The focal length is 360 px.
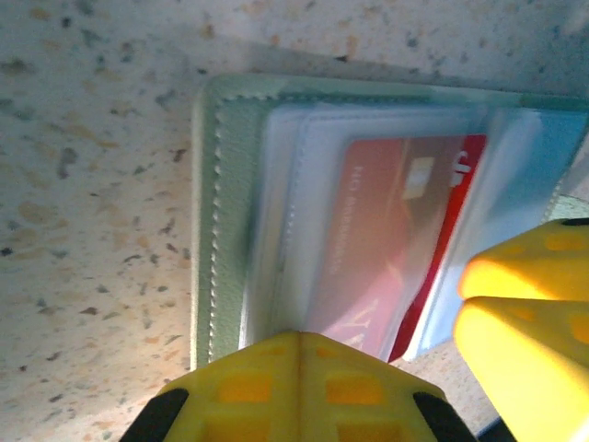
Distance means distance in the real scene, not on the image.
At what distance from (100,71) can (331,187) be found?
4.5 centimetres

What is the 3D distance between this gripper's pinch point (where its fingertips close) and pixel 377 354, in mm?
39

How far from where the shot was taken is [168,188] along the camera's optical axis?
65 mm

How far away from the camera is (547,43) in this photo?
0.362ft

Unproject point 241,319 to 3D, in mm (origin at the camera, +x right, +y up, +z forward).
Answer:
(-12, -23, 82)

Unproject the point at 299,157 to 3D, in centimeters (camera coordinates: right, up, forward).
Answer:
(0.1, 1.2, 6.7)

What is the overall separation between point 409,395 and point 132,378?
6.0cm

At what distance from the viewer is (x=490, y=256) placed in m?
0.11

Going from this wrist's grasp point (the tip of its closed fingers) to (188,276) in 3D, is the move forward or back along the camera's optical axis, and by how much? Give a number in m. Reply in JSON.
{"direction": "back", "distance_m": 0.017}

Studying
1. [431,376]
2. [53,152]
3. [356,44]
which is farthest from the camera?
[431,376]

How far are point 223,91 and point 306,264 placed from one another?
4.1cm

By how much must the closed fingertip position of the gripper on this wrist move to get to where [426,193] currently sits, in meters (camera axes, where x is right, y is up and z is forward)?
(0.033, 0.041, 0.001)

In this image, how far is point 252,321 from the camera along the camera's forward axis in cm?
8.1

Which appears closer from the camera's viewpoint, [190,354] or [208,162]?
[208,162]

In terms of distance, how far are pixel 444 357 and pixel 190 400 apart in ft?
0.53

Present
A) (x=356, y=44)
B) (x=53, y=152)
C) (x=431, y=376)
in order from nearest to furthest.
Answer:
(x=53, y=152) < (x=356, y=44) < (x=431, y=376)

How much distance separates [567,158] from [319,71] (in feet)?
0.38

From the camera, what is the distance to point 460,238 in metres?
0.12

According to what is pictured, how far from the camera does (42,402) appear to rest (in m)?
0.07

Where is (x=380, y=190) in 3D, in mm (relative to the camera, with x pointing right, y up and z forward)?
(20, 7, 83)

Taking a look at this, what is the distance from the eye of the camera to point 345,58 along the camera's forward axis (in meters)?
0.07

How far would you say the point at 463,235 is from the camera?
0.12 m

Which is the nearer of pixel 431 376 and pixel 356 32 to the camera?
pixel 356 32

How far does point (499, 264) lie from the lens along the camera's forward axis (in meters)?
0.11

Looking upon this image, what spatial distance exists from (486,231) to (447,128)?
0.05 metres

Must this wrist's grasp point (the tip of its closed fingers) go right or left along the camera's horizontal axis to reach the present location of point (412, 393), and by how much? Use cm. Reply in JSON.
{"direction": "right", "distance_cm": 1.9}

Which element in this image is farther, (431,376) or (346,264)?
(431,376)
